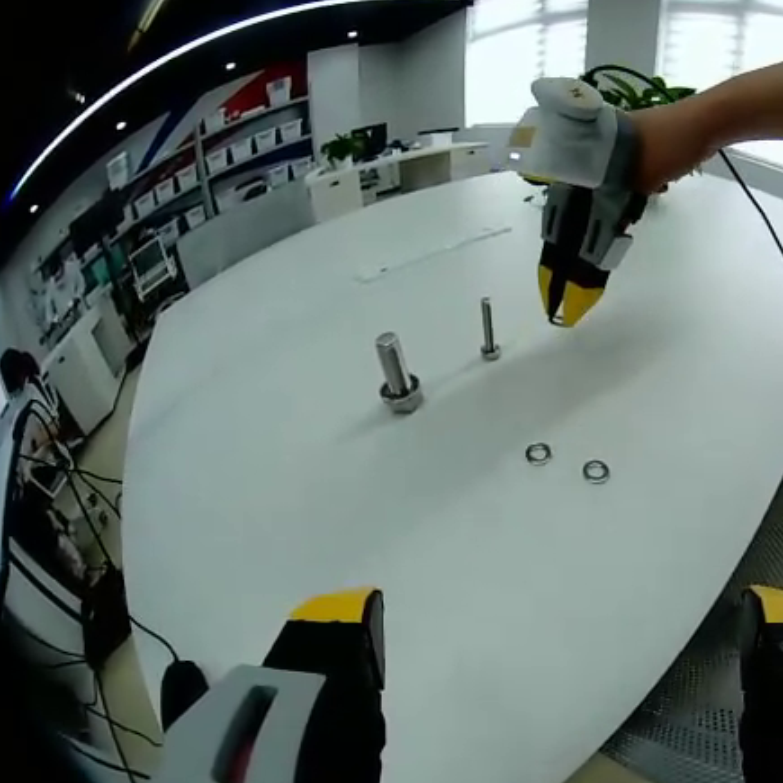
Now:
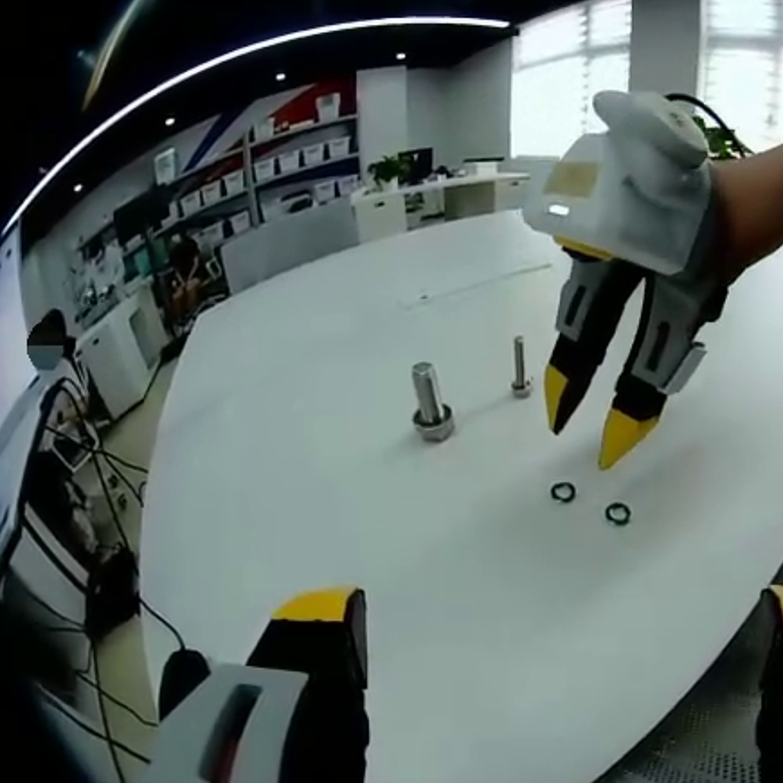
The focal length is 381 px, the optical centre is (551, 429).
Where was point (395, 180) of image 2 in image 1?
[349, 158]
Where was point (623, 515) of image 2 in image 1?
[601, 473]
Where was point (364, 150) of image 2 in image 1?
[317, 131]
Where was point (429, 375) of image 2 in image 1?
[393, 345]
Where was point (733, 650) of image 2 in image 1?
[723, 604]
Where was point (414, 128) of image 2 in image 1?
[367, 105]
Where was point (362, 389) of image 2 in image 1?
[327, 368]
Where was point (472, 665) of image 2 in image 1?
[463, 639]
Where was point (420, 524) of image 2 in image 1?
[396, 499]
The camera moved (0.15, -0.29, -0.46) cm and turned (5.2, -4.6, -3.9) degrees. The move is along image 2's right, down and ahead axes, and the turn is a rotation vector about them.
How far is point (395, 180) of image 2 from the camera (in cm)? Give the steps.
In image 1: (349, 158)
Lens distortion: too large to triangulate
Estimated depth ≈ 238.2 cm
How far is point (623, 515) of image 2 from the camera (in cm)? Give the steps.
In image 1: (601, 473)
Lens distortion: small
Corrected for the turn = (601, 473) rotated by (-5.2, 4.6, 3.9) degrees = (629, 514)
Parallax in x = 629 − 623 = 6 px, too small to triangulate
Estimated depth ≈ 26.2 cm
